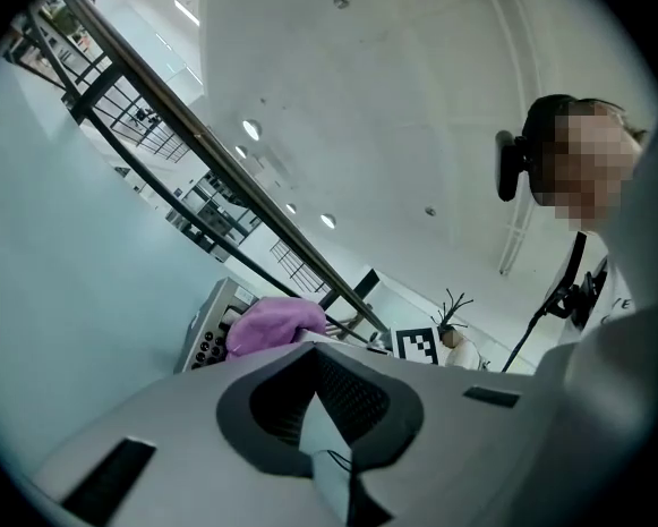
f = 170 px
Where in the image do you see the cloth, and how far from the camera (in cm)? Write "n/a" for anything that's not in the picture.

column 274, row 324, 20 centimeters

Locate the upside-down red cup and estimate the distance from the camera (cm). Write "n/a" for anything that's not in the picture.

n/a

